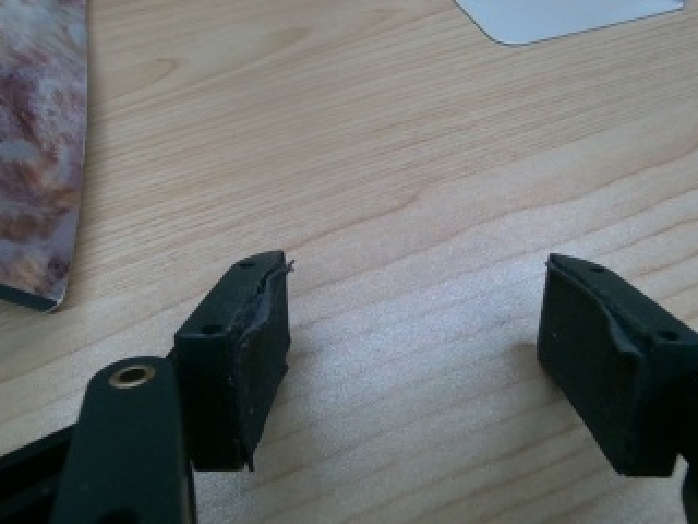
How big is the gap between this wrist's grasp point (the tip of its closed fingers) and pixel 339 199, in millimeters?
36

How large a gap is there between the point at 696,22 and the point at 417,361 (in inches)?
7.28

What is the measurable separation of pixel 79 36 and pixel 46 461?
161 mm

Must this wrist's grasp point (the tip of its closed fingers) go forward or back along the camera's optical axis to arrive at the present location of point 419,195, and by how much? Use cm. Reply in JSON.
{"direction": "forward", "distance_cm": 1.9}

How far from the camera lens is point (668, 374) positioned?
2.40 inches

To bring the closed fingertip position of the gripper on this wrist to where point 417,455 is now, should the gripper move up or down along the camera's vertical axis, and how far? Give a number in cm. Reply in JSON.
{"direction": "down", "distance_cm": 3.1}

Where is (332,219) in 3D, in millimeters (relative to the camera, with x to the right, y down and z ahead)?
(-4, -11, 128)

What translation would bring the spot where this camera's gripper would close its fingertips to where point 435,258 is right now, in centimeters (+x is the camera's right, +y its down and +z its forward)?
(0.7, -0.9, 0.6)

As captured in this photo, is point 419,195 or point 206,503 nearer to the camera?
point 206,503

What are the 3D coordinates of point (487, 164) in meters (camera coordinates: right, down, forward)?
(0.041, -0.029, 0.138)

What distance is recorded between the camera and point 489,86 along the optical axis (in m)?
0.16

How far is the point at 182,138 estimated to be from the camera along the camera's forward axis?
148 mm

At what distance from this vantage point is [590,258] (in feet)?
0.39

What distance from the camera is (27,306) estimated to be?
4.25 inches

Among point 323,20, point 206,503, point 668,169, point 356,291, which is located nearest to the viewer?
point 206,503

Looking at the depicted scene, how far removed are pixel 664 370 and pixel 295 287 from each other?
0.08 meters

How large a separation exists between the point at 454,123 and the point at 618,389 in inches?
4.07

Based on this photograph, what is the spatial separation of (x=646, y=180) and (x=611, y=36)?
0.253ft

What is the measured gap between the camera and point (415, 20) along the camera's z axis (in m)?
0.18

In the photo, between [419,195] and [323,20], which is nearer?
[419,195]

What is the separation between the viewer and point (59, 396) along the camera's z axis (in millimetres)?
103

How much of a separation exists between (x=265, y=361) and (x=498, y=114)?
4.52 inches

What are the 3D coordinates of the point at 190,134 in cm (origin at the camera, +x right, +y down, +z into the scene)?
(-4.9, -4.0, 14.9)

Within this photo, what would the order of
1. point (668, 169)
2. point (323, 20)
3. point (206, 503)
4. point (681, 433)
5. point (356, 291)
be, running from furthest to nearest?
point (323, 20), point (668, 169), point (356, 291), point (206, 503), point (681, 433)

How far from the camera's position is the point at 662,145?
0.14 m

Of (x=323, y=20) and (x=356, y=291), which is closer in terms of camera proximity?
(x=356, y=291)

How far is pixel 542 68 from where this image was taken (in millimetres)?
165
